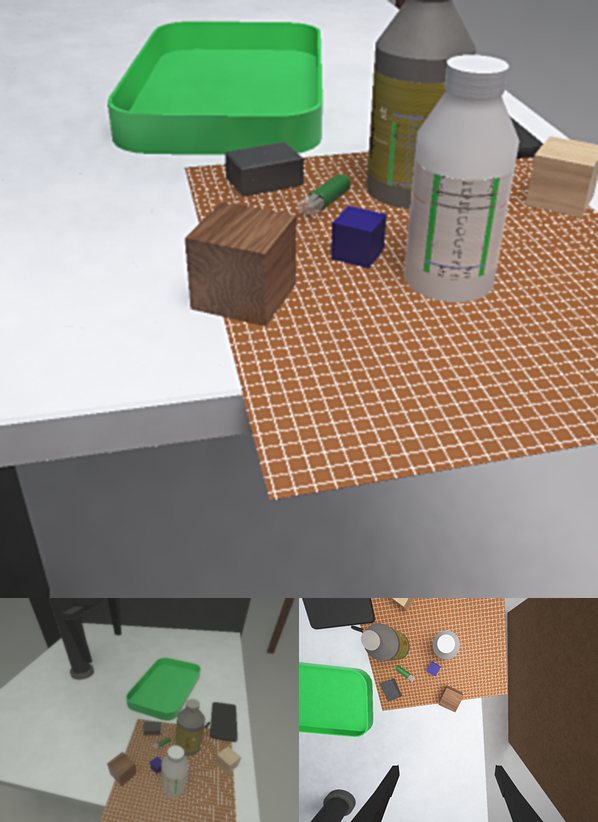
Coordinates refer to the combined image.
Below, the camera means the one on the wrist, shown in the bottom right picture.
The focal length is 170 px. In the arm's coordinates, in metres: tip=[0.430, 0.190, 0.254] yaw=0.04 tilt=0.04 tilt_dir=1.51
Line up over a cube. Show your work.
Cube: pixel (433, 668)
Going straight down, the gripper lands at: (446, 696)
Offset right in the picture: about -0.032 m
Offset up in the picture: about 0.061 m
Picture right, in the arm's axes = (cos(yaw), sin(yaw)) = (cos(0.04), sin(0.04)) = (0.999, 0.040)
Picture up, in the arm's axes = (-sin(yaw), cos(yaw)) = (-0.040, 0.999)
Move = offset right * picture right + offset up * picture up = -0.032 * (0.999, 0.040) + 0.061 * (-0.040, 0.999) = (-0.034, 0.060) m
Target = tip + move = (0.430, 0.190) + (-0.034, 0.060) = (0.396, 0.250) m
Distance to move = sqrt((-0.034)^2 + 0.060^2) = 0.069 m
Lined up to begin with (within 0.02 m)? 0.069 >= 0.02, so no
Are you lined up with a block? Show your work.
Block: pixel (450, 698)
Going straight down, the gripper lands at: (446, 696)
Offset right in the picture: about 0.010 m
Offset up in the picture: about -0.006 m
Picture right, in the arm's axes = (cos(yaw), sin(yaw)) = (cos(0.04), sin(0.04)) = (0.999, 0.040)
Picture up, in the arm's axes = (-sin(yaw), cos(yaw)) = (-0.040, 0.999)
Move = offset right * picture right + offset up * picture up = 0.010 * (0.999, 0.040) + (-0.006) * (-0.040, 0.999) = (0.010, -0.006) m
Target = tip + move = (0.430, 0.190) + (0.010, -0.006) = (0.440, 0.184) m
Distance to move = sqrt(0.010^2 + (-0.006)^2) = 0.012 m
Lined up (within 0.02 m)? 0.012 < 0.02, so yes
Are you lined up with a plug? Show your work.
Plug: pixel (405, 673)
Going straight down, the gripper lands at: (446, 696)
Offset right in the picture: about -0.102 m
Offset up in the picture: about 0.049 m
Picture right, in the arm's axes = (cos(yaw), sin(yaw)) = (cos(0.04), sin(0.04)) = (0.999, 0.040)
Picture up, in the arm's axes = (-sin(yaw), cos(yaw)) = (-0.040, 0.999)
Move = offset right * picture right + offset up * picture up = -0.102 * (0.999, 0.040) + 0.049 * (-0.040, 0.999) = (-0.104, 0.045) m
Target = tip + move = (0.430, 0.190) + (-0.104, 0.045) = (0.326, 0.235) m
Distance to move = sqrt((-0.104)^2 + 0.045^2) = 0.113 m
Lined up (within 0.02 m)? 0.113 >= 0.02, so no
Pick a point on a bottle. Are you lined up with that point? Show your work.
Bottle: pixel (446, 644)
Going straight down, the gripper lands at: (446, 696)
Offset right in the picture: about -0.002 m
Offset up in the picture: about 0.108 m
Picture right, in the arm's axes = (cos(yaw), sin(yaw)) = (cos(0.04), sin(0.04)) = (0.999, 0.040)
Picture up, in the arm's axes = (-sin(yaw), cos(yaw)) = (-0.040, 0.999)
Move = offset right * picture right + offset up * picture up = -0.002 * (0.999, 0.040) + 0.108 * (-0.040, 0.999) = (-0.006, 0.108) m
Target = tip + move = (0.430, 0.190) + (-0.006, 0.108) = (0.424, 0.298) m
Distance to move = sqrt((-0.006)^2 + 0.108^2) = 0.108 m
Lined up (within 0.02 m)? 0.108 >= 0.02, so no
